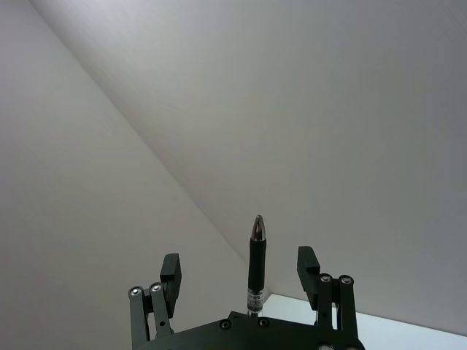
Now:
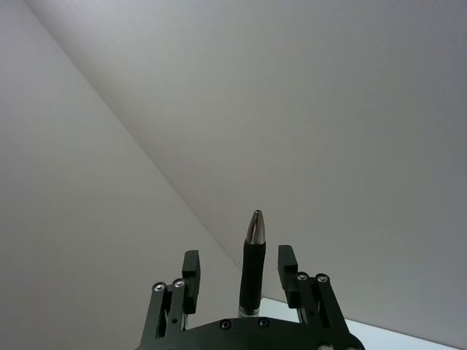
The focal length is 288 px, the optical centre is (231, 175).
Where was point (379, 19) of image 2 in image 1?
[366, 62]
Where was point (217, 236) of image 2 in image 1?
[227, 237]
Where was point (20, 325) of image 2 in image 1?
[51, 321]
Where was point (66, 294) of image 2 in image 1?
[91, 292]
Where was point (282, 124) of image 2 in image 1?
[288, 139]
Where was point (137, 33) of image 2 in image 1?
[157, 58]
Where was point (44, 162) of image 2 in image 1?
[67, 172]
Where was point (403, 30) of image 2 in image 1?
[384, 72]
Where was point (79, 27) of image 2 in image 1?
[100, 48]
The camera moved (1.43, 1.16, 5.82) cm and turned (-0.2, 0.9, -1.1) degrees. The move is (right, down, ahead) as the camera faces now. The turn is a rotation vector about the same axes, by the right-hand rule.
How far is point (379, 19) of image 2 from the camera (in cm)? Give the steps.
Match in image 1: (366, 62)
Lens distortion: small
Corrected for the turn = (366, 62) rotated by (0.2, -0.9, 1.1) degrees = (363, 64)
Disparity in y = 64 − 19 = 45 px
Pixels from centre = 64 − 175 = -111 px
Depth = (focal length × move down − pixels from centre × move ahead) ÷ disparity = (288 × 1.16 − (-111) × 5.82) ÷ 45 = (334.08 − (-646.02)) ÷ 45 = 980.1 ÷ 45 = 21.8 cm
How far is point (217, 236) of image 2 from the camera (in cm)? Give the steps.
Match in image 1: (227, 237)
Lens distortion: small
Corrected for the turn = (227, 237) rotated by (0.2, -0.9, 1.1) degrees = (221, 236)
Disparity in x = 221 − 217 = 4 px, too small to triangulate
Depth ≈ 88.8 cm
